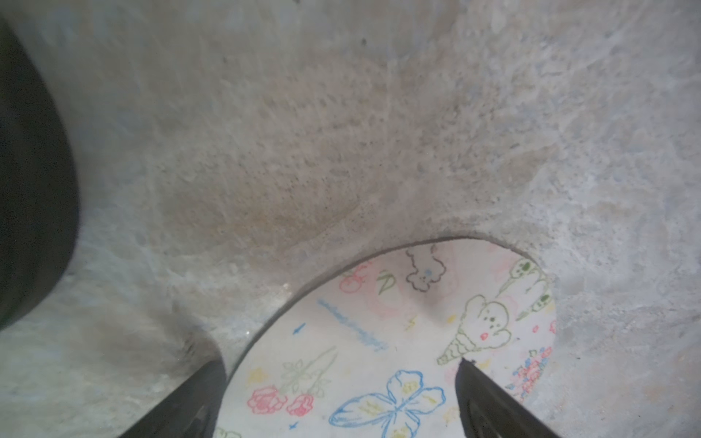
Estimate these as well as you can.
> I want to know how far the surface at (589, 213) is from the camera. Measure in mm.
Roughly 105 millimeters from the viewpoint.
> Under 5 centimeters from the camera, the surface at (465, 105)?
no
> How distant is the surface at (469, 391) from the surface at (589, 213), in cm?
8.8 centimeters
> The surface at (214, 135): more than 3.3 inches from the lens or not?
no
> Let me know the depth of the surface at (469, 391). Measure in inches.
Roughly 3.3 inches from the viewpoint.
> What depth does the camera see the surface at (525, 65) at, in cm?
It's 7.4 centimeters away.
